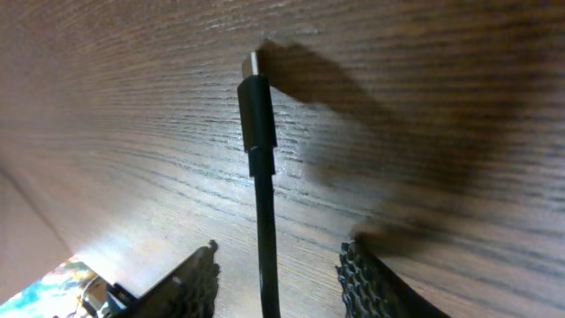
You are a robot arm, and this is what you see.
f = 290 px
Prompt: From where this photo was taken, how far away is the spot at (265, 48) in centimeters? Just the number.
Response: 7.6

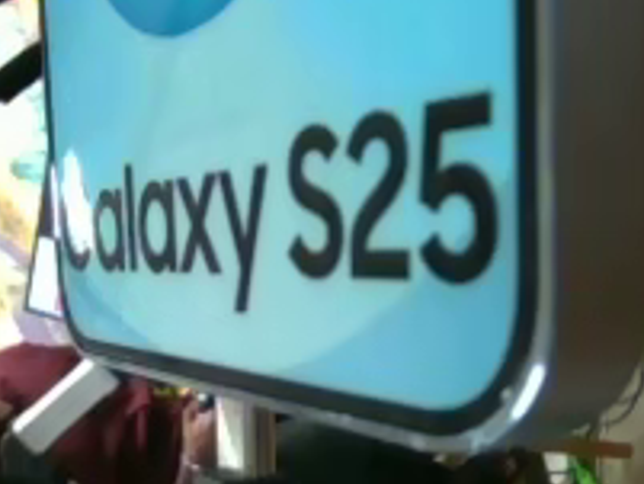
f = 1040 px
Prompt: From where this photo was taken, how far away is the spot at (148, 181) in centimeters? Just the number.
Response: 8.2

